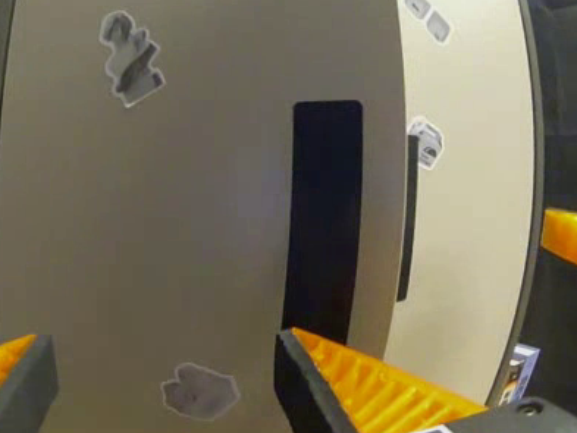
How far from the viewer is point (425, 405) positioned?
4.43 inches

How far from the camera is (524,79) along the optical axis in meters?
0.447

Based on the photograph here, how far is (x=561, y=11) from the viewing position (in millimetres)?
1015

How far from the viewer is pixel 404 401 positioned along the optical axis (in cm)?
11.6
